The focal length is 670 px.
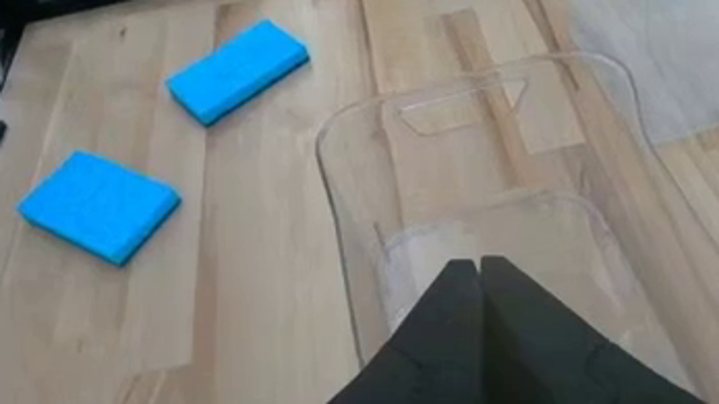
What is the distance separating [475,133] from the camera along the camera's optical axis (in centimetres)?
47.3

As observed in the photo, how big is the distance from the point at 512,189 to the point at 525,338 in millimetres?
370

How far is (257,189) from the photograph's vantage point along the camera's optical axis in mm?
483

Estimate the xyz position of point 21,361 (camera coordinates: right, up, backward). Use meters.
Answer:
(-0.206, -0.097, -0.433)

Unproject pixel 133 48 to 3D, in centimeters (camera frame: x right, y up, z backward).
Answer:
(-20.4, 14.0, -62.3)

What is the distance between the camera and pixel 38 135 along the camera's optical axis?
57.2cm

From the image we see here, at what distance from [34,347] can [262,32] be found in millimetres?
297

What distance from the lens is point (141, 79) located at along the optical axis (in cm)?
59.1

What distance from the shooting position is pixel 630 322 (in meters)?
0.364

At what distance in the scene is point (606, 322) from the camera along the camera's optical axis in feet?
1.203

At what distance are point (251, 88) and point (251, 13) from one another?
120 millimetres

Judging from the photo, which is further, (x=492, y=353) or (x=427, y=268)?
(x=427, y=268)

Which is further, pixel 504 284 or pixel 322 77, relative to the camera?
pixel 322 77

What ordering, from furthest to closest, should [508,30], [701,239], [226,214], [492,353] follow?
[508,30] → [226,214] → [701,239] → [492,353]

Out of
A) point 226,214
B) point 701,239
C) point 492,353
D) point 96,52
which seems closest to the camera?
point 492,353

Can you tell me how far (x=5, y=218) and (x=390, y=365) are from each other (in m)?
0.520

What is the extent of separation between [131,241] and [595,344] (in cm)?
42.7

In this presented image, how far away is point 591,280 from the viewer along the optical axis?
0.385 m

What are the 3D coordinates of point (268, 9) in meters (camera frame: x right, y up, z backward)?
(-0.083, 0.179, -0.623)

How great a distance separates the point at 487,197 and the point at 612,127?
0.336ft

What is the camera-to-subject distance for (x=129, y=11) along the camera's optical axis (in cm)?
66.6

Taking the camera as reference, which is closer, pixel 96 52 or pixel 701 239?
pixel 701 239

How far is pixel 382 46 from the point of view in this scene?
1.826 feet
